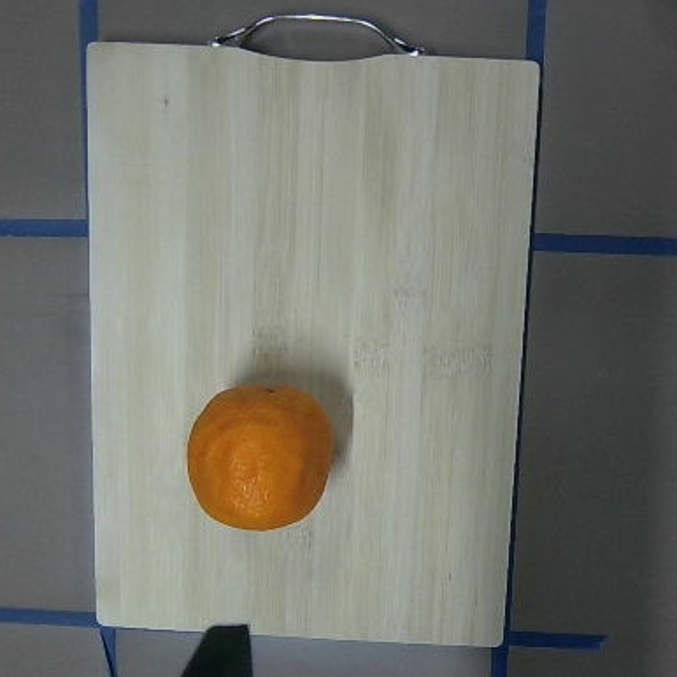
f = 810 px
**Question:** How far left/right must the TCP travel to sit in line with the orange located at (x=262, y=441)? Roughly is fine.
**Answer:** Best guess: 4 inches left.

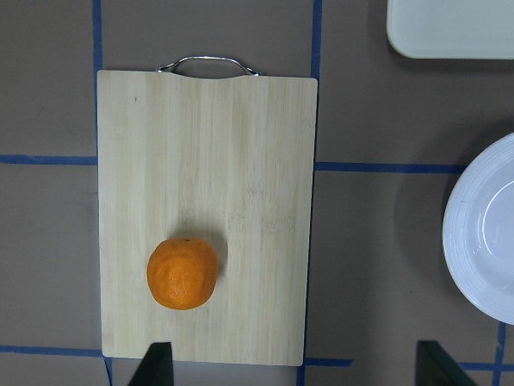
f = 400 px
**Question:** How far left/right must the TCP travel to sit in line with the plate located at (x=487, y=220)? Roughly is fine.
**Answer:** Best guess: 10 inches right.

